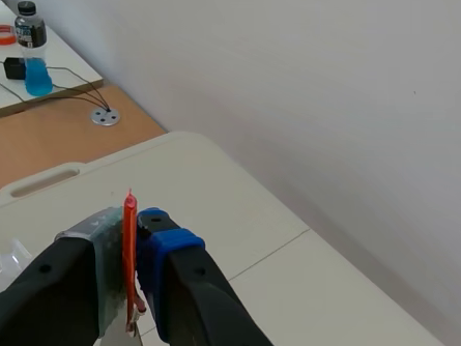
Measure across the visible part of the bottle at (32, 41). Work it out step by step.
Real size ≈ 22.2 cm
Edge pixels: (26, 1), (41, 94)
Apparent size = √((41 − 26)² + (94 − 1)²) = 94 px
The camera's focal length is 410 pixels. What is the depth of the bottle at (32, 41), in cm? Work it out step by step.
Depth = focal length × real size ÷ apparent size = 410 × 22.2 ÷ 94 = 96.8 cm
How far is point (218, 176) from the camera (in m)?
0.622
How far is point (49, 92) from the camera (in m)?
1.050
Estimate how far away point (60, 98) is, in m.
1.059
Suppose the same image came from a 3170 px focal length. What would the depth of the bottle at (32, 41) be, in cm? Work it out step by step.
Depth = focal length × real size ÷ apparent size = 3170 × 22.2 ÷ 94 = 748.7 cm
